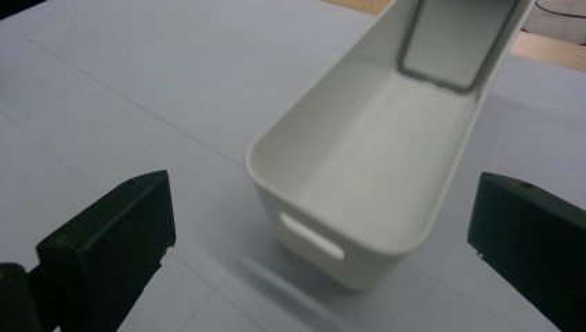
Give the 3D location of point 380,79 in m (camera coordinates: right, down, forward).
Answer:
(0.093, -0.091, 0.316)

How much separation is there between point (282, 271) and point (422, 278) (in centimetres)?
9.9

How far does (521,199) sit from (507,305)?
17.3cm

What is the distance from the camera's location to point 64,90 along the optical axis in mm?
355

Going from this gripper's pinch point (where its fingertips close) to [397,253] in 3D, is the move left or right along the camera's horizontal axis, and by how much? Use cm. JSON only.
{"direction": "right", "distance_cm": 3.5}

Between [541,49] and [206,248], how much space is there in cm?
46.9

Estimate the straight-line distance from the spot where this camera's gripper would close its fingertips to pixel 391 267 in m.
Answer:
0.073

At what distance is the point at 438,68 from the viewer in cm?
31.3

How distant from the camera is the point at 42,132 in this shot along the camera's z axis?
0.315 m

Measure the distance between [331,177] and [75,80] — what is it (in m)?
0.338

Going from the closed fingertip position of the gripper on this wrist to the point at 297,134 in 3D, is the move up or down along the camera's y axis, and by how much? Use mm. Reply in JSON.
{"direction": "up", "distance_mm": 28}

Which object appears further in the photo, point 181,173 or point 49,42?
point 49,42

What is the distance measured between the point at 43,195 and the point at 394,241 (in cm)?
30.5

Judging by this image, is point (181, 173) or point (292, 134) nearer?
point (292, 134)

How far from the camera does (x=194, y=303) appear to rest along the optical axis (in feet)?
0.686

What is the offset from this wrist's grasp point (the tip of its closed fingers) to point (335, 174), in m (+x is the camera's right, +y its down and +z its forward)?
(0.028, 0.002, 0.149)

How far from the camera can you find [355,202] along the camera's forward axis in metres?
0.247

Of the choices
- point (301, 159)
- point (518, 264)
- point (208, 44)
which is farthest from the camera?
point (208, 44)

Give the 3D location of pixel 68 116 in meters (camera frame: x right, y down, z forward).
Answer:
(-0.246, -0.053, 0.328)

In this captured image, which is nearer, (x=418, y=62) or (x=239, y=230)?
(x=239, y=230)

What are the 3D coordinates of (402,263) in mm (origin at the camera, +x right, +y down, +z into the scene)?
(80, 71, 218)

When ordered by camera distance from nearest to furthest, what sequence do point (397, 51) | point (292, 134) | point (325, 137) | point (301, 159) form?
point (292, 134) → point (301, 159) → point (325, 137) → point (397, 51)

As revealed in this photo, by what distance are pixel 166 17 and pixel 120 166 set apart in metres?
0.276

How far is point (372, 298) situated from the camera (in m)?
0.205

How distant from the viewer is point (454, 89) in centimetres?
31.2

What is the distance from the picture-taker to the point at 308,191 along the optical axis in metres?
0.252

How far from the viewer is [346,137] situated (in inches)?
11.21
